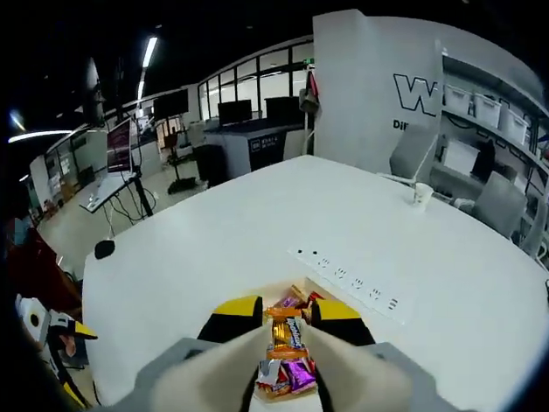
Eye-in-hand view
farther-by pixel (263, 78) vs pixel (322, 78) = 142.9 centimetres
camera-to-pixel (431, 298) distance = 23.6 centimetres
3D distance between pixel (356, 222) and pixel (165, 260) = 51.1 centimetres
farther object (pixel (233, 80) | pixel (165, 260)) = Pixel (233, 80)
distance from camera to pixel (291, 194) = 62.3 centimetres
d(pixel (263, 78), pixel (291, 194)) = 406.2 centimetres
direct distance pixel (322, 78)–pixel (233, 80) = 316.2 centimetres
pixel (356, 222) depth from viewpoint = 47.3 centimetres
